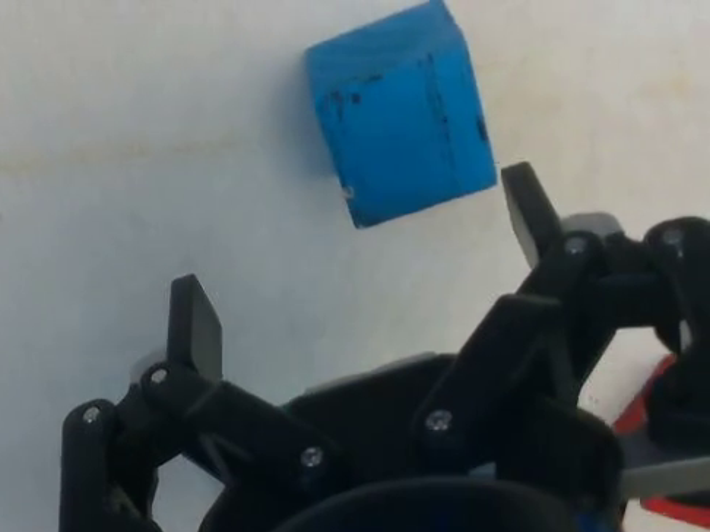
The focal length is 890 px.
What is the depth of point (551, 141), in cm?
33.6
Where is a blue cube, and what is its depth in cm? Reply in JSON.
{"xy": [399, 111], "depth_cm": 27.8}
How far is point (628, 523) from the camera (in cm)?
45.0
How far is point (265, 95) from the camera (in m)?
0.328
